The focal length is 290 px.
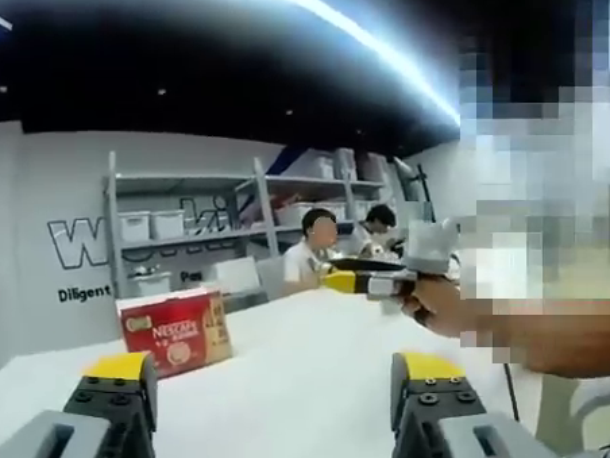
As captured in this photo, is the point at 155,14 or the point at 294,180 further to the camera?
the point at 294,180

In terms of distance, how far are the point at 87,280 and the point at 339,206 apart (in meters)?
3.143

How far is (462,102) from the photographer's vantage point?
3507 mm

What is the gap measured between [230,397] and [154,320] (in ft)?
0.768

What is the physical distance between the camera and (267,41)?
1.989 m

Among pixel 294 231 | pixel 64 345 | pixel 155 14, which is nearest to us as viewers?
pixel 155 14

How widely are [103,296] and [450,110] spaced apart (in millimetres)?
4961

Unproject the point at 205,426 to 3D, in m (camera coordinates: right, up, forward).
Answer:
(-0.135, -0.282, 0.319)

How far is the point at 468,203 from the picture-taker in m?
4.414

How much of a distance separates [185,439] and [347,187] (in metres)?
3.863

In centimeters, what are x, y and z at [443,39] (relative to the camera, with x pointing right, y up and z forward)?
(142.2, 186.3, 215.0)

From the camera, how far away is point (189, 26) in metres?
1.582

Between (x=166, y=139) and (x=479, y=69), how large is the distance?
386.6cm

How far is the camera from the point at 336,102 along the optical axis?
320.0cm

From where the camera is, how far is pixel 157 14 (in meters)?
1.347

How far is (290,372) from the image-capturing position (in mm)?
496

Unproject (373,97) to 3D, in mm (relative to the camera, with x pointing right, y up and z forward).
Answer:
(870, 1620, 3241)

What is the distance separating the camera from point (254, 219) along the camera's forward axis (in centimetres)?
334.9

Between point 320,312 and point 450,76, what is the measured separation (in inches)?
130.77

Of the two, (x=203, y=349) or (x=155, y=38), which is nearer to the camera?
(x=203, y=349)

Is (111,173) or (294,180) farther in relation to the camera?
(294,180)

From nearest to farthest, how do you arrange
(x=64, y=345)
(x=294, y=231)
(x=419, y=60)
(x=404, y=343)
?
(x=404, y=343), (x=64, y=345), (x=419, y=60), (x=294, y=231)

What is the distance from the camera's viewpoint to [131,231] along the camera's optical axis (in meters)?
1.939
